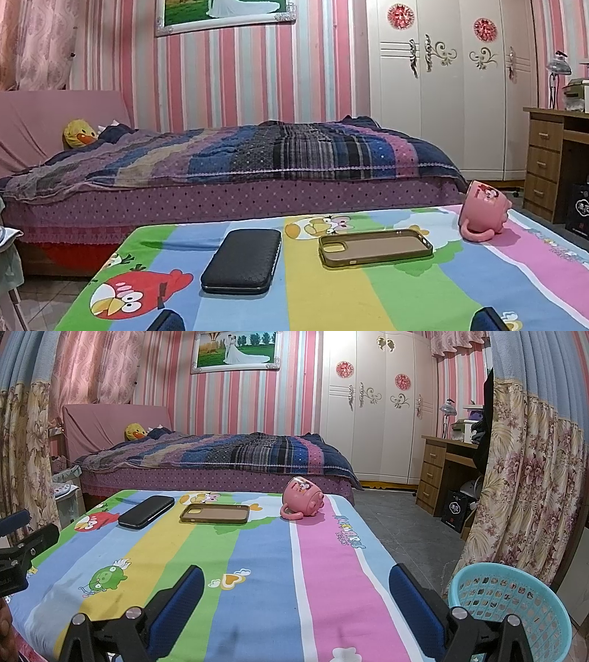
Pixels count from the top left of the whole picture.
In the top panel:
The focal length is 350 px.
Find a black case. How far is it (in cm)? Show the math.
Pixel: (241, 261)
Opposite edges: (211, 260), (277, 262)
Size in the image = √((277 - 211)² + (262 - 260)²) = 66 px
Physical size ≈ 8.4 cm
Depth = focal length × physical size / size in the image = 350 × 8.4 / 66 = 44.5 cm
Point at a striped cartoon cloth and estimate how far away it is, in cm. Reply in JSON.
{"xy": [326, 309], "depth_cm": 35.0}
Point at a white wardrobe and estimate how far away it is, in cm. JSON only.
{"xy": [444, 54], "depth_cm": 246.0}
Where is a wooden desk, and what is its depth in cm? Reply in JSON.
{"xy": [568, 156], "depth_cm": 181.7}
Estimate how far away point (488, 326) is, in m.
0.096
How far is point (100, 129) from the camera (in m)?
2.331
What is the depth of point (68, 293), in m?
1.238
